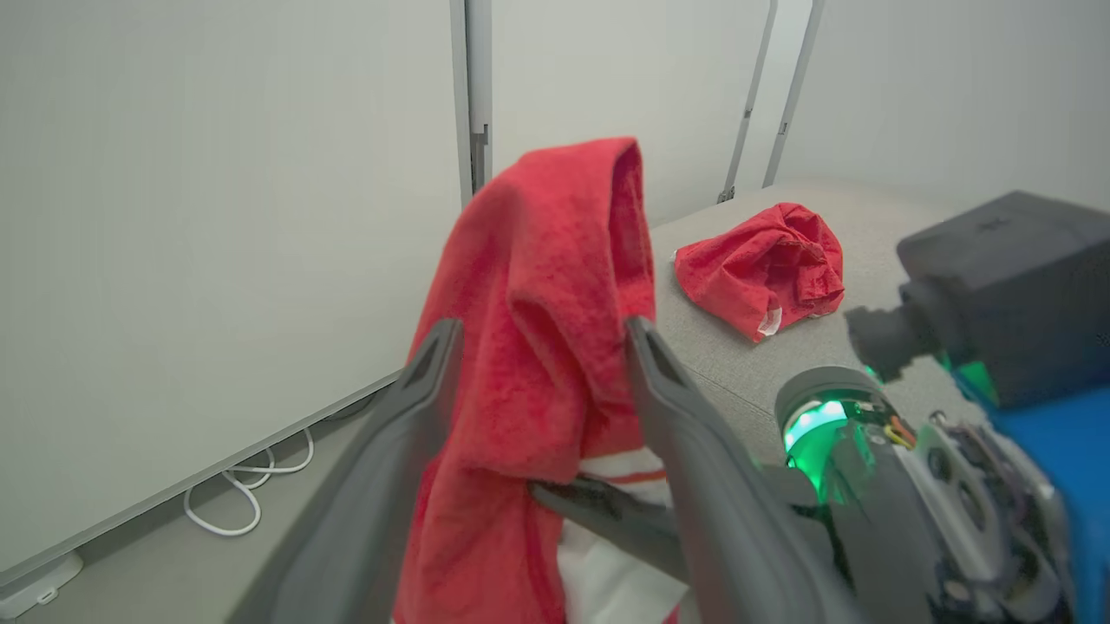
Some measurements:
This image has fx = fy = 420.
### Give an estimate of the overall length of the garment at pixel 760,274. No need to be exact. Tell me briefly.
Somewhere around 18 cm.

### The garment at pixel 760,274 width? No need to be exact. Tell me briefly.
roughly 12 cm

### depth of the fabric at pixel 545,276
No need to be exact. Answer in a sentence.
The fabric at pixel 545,276 sits about 10 cm away.

